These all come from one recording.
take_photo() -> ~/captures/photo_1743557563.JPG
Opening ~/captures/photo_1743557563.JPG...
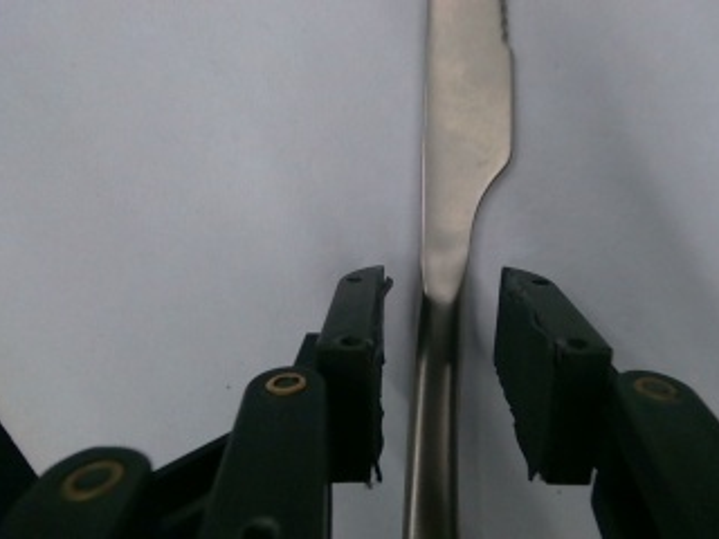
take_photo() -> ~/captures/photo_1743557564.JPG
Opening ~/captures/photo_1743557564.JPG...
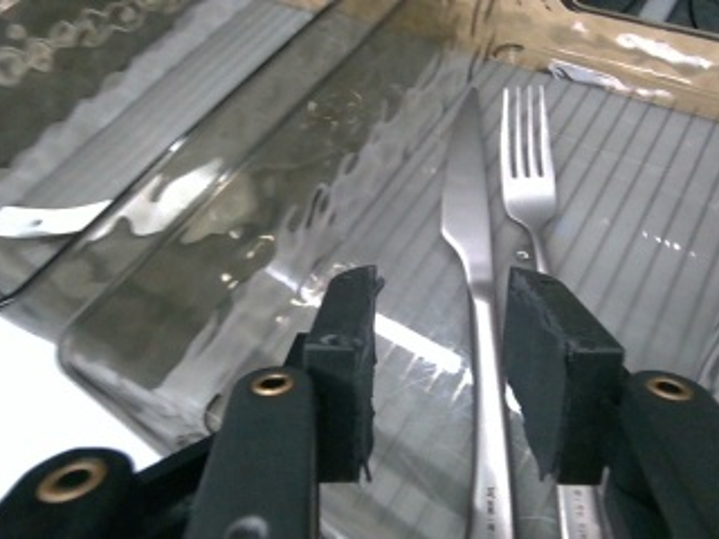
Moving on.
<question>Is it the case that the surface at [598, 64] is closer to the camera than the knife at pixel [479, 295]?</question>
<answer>no</answer>
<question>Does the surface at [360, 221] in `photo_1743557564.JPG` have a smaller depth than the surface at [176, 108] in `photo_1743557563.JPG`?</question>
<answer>no</answer>
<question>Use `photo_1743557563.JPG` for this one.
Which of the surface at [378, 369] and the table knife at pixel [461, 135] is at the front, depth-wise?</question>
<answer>surface at [378, 369]</answer>
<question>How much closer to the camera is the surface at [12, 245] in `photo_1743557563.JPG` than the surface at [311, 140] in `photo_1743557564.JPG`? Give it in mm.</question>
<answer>66</answer>
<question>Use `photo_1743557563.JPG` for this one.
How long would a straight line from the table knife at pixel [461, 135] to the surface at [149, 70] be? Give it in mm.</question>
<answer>75</answer>
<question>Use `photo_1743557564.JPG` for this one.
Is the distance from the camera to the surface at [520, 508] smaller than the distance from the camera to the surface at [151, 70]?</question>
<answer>yes</answer>
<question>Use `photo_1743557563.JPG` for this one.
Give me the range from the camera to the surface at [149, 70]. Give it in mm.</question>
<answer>118</answer>
